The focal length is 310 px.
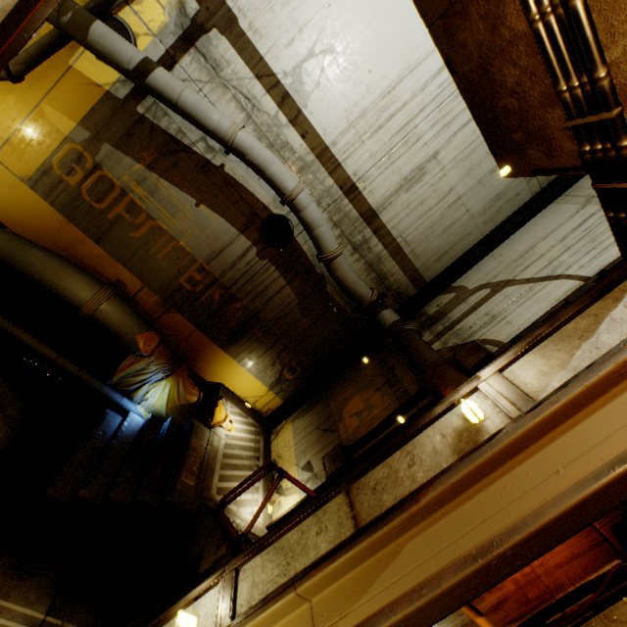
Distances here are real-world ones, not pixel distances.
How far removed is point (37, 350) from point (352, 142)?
7971 mm

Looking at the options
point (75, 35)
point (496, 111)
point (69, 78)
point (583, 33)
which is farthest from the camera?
point (69, 78)

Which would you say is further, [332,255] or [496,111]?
[332,255]

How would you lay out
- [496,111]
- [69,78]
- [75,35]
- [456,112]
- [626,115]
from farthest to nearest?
[456,112], [69,78], [75,35], [496,111], [626,115]

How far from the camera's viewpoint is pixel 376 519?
236 centimetres

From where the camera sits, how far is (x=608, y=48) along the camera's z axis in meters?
2.25

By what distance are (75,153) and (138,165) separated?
3.98 feet

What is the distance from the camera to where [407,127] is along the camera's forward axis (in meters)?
7.29

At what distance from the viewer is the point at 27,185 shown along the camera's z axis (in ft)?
21.8

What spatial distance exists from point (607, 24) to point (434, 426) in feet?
10.4

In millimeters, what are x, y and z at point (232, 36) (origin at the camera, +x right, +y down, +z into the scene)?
(-1610, -5514, 6246)

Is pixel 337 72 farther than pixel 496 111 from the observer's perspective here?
Yes

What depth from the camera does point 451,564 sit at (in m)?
1.86

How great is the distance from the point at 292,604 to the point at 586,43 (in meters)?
4.59

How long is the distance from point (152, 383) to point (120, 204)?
4.14 meters

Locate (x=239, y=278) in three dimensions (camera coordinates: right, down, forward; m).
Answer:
(-1.88, -0.89, 7.99)

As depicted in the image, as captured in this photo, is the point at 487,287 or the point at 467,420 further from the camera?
the point at 487,287

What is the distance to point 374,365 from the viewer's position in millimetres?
8125

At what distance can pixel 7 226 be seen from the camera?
270 inches

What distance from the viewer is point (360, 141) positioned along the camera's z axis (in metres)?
7.25

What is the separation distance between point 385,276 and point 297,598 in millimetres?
7292

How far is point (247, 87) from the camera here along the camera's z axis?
6.58m

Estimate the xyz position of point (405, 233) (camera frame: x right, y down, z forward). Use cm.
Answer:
(239, -208, 818)
